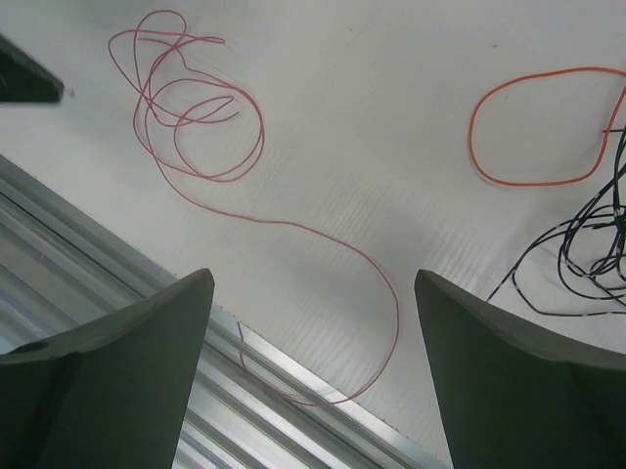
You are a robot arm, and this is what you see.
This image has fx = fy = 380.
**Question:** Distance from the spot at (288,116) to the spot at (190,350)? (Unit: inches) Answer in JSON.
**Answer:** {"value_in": 8.1}

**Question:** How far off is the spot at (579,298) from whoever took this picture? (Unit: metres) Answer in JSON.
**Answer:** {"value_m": 0.253}

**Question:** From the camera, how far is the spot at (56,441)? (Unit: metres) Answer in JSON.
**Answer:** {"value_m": 0.064}

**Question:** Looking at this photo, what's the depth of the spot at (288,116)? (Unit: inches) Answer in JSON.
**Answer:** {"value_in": 11.3}

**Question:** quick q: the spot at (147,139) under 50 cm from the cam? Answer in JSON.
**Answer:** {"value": true}

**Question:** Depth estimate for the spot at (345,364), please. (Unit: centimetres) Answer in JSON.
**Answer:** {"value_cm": 27.5}

